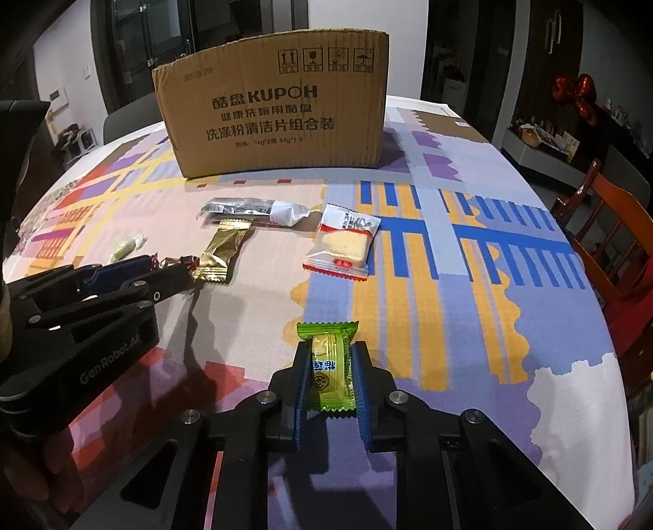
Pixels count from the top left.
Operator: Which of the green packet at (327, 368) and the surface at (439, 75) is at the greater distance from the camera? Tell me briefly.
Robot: I'd go with the surface at (439, 75).
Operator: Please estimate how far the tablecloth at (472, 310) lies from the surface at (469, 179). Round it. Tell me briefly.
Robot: Estimated: 7 in.
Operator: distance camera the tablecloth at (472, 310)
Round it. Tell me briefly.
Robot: 6 in.
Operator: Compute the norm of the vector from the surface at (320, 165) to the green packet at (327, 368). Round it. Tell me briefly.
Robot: That's roughly 8 in.
